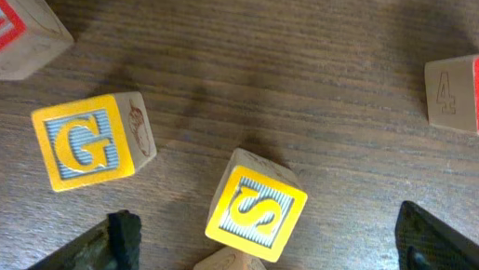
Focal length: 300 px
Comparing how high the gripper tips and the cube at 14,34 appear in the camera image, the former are lower.
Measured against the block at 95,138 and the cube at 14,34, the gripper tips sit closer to the block.
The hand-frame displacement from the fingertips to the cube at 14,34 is 84 mm left, 53 mm up and 36 mm forward.
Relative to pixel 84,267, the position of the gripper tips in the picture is higher.
